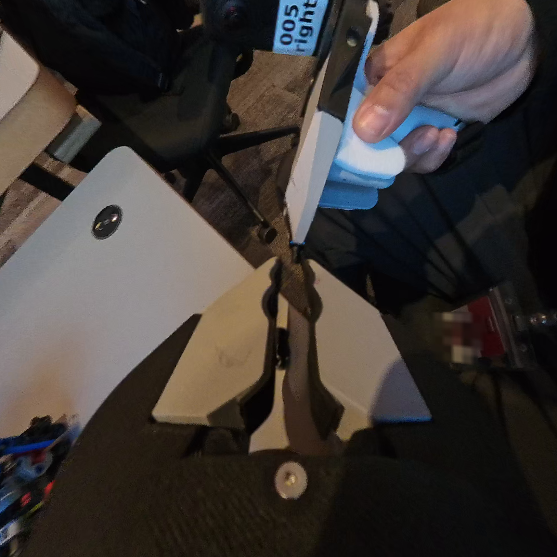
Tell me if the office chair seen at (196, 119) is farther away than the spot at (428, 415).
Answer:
yes
